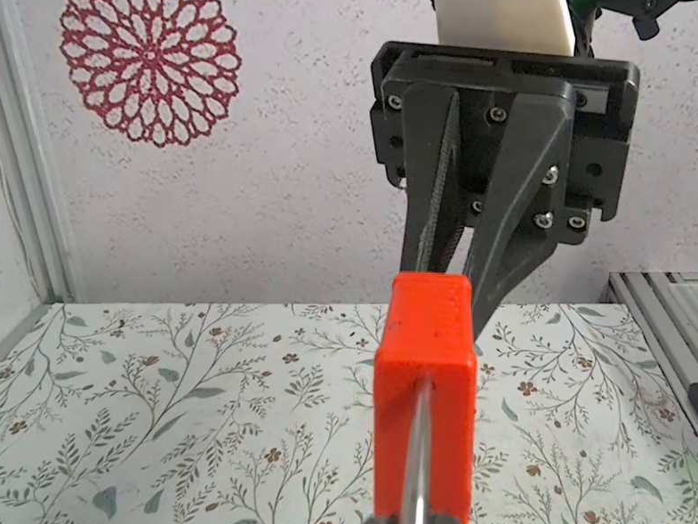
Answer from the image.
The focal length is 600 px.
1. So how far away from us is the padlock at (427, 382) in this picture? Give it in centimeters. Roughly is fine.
12 centimeters
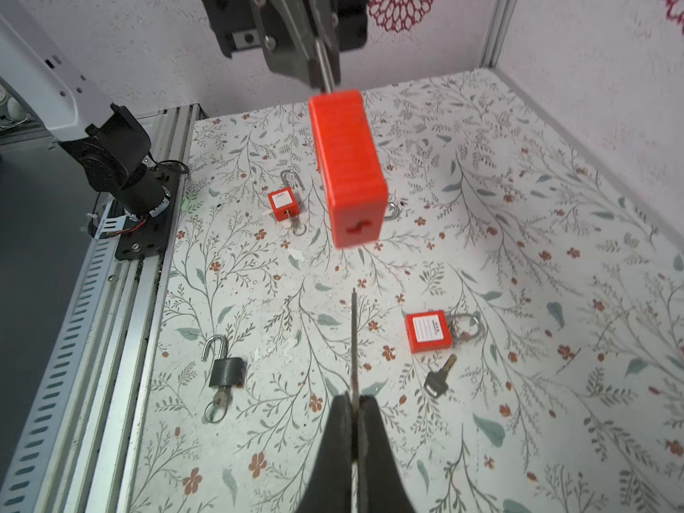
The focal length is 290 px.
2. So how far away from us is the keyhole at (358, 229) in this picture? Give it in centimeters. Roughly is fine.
11 centimeters
